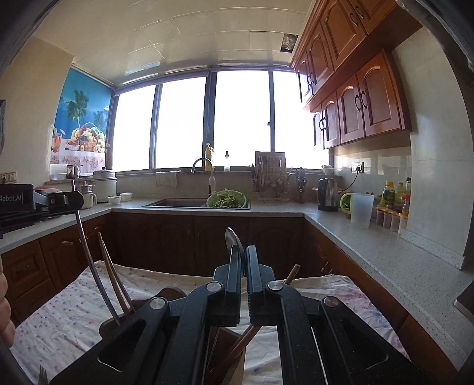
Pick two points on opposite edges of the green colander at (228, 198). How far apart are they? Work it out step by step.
True size ~ 30.0 cm
Endpoints: (208, 198), (246, 198)
Size in the image = 246 - 208 = 38 px
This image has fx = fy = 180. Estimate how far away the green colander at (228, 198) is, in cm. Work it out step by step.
Distance = focal length * true size / size in the image = 180 * 30.0 / 38 = 142.1 cm
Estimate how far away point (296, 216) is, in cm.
111.5
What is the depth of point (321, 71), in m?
0.945
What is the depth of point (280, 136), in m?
1.769
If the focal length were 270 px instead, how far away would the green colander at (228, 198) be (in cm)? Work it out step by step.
Distance = focal length * true size / size in the image = 270 * 30.0 / 38 = 213.2 cm
